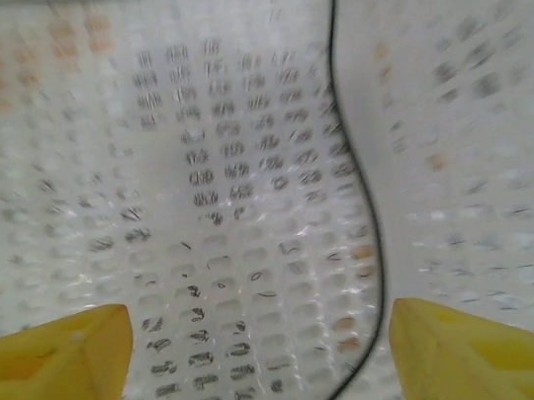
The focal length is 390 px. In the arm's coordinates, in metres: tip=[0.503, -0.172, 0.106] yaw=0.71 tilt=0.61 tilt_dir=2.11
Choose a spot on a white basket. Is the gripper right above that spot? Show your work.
White basket: pixel (143, 154)
Where the gripper would land: (240, 284)
Error right in the image: about -0.041 m
Error up in the image: about 0.056 m
Image right, in the arm's axes = (cos(yaw), sin(yaw)) = (cos(0.71), sin(0.71)) = (0.758, 0.652)
Image up, in the arm's axes = (-sin(yaw), cos(yaw)) = (-0.652, 0.758)
Move = error right * image right + error up * image up = -0.041 * (0.758, 0.652) + 0.056 * (-0.652, 0.758) = (-0.068, 0.016) m
New position = tip + move = (0.503, -0.172) + (-0.068, 0.016) = (0.435, -0.156) m
Distance to move = sqrt((-0.068)^2 + 0.016^2) = 0.070 m
Lined up (within 0.02 m)? 0.070 >= 0.02, so no
